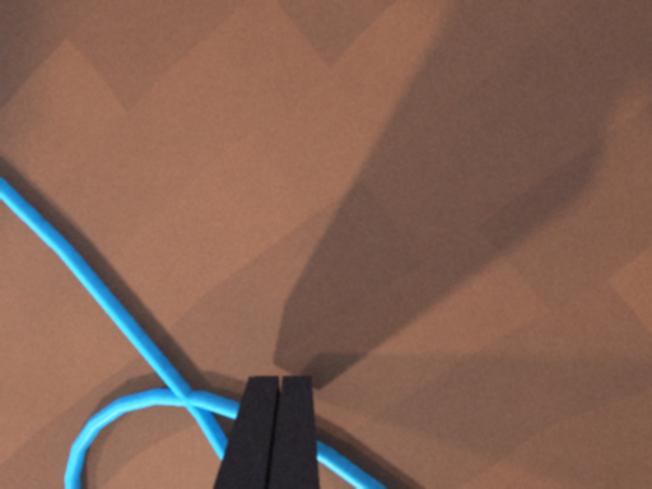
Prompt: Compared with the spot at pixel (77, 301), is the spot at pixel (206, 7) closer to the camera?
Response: Yes

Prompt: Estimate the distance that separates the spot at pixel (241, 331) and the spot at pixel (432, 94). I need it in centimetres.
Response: 7.1 cm

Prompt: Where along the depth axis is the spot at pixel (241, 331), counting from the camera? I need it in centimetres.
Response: 12.7 cm

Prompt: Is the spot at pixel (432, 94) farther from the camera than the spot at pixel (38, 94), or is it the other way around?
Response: The spot at pixel (38, 94)

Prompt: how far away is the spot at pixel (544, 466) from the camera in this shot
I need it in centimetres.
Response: 11.4 cm

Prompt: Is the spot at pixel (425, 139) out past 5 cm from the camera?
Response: Yes

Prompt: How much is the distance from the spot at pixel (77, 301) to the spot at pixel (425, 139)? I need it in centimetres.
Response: 10.0 cm

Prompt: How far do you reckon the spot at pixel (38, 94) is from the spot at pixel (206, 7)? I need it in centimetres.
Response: 5.1 cm

